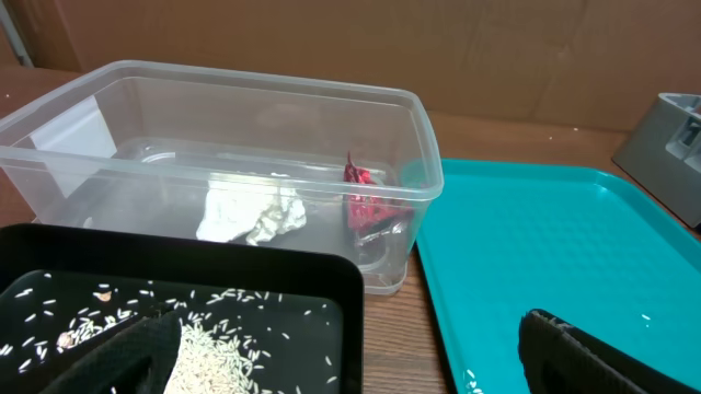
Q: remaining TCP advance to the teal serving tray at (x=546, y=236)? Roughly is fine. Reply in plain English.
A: To be level with the teal serving tray at (x=546, y=236), the gripper must still advance 0.25 m.
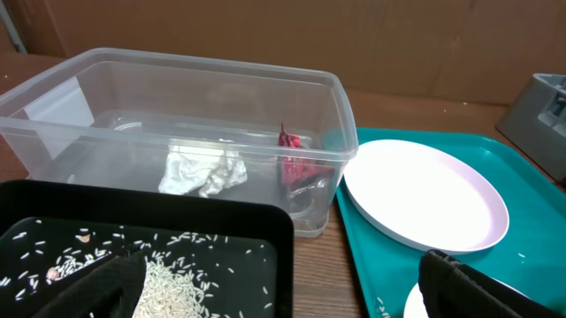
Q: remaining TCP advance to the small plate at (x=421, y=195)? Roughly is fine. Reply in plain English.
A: To be level with the small plate at (x=421, y=195), the gripper must still advance 0.23 m.
